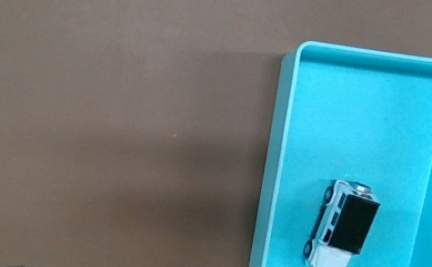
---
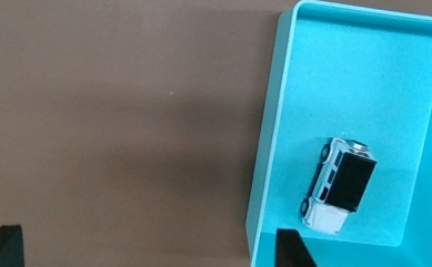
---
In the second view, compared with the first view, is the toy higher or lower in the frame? higher
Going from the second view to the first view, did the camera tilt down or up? up
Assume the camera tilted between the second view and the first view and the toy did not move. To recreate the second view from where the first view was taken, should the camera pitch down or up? down
